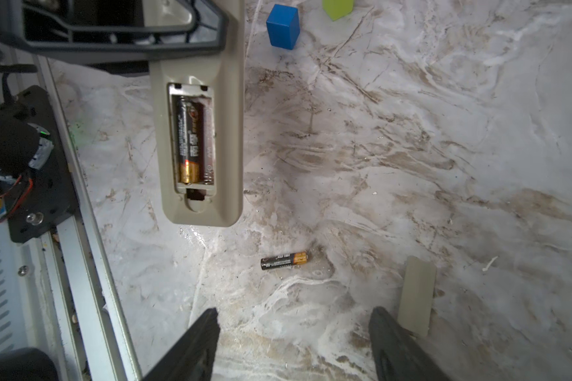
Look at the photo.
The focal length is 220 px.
To get to the seated battery seen at (189, 136) in this view, which way must the loose battery seen at (284, 260) slide, left or right?
left

To land on the loose battery seen at (284, 260), should the remote move up or down on screen?
down

Assuming the loose battery seen at (284, 260) stays put, should the seated battery seen at (189, 136) be carried down or up in the picture to reach it?
down

The loose battery seen at (284, 260) is fixed. To meet it, should the remote go farther from the camera or closer to the camera? Reply with one of those two words.
farther

